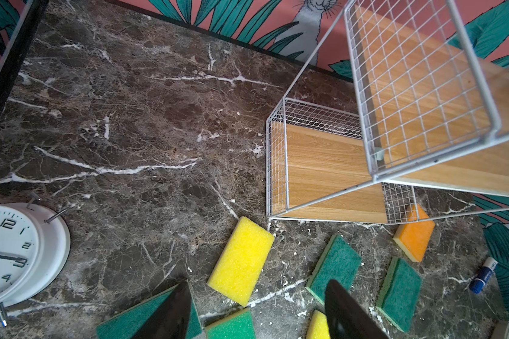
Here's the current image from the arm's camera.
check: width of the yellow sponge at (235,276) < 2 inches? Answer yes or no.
No
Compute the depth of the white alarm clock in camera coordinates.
9.3 inches
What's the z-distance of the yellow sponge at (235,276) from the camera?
12.8 inches
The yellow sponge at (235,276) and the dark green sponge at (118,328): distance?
6.3 inches
